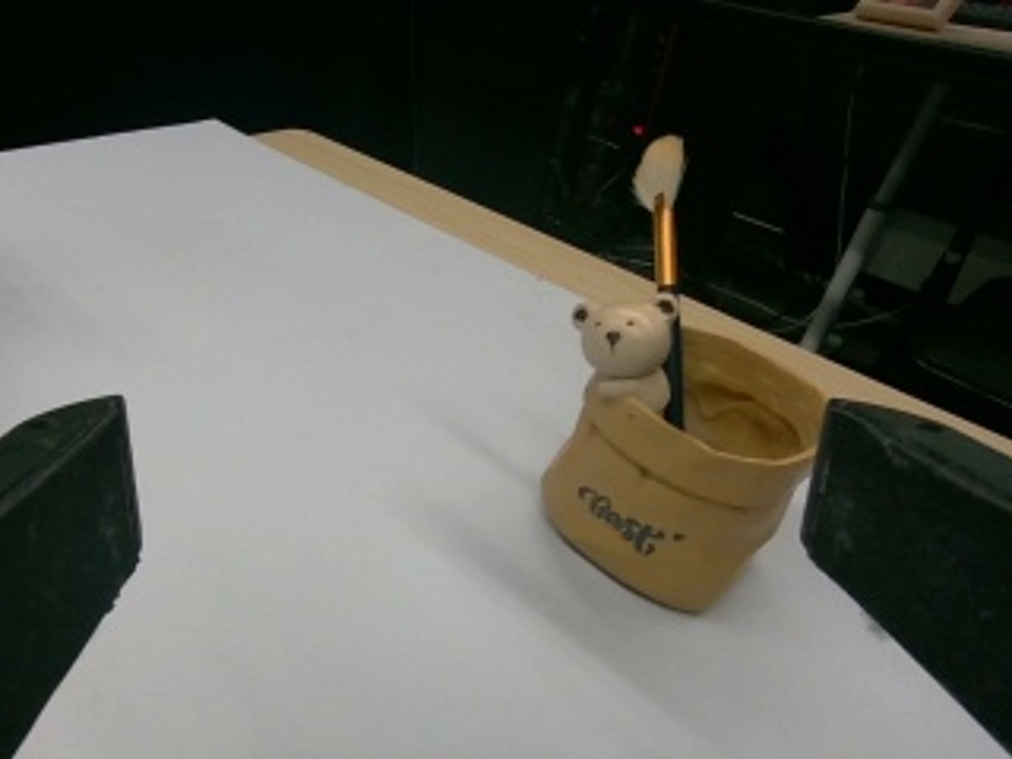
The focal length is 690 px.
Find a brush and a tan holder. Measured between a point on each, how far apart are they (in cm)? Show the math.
Brush: at (659, 169), depth: about 26.2 cm
Tan holder: at (665, 498), depth: about 22.0 cm
Difference across the image: about 11.9 cm
Depth difference = 26.2 - 22.0 = 4.2 cm
Total distance = sqrt(difference across the image^2 + depth difference^2) = sqrt(11.9^2 + 4.2^2) = 12.6 cm
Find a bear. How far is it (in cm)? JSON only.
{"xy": [627, 330], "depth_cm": 21.2}
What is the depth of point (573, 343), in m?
0.39
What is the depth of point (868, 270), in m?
1.41
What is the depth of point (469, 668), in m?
0.22
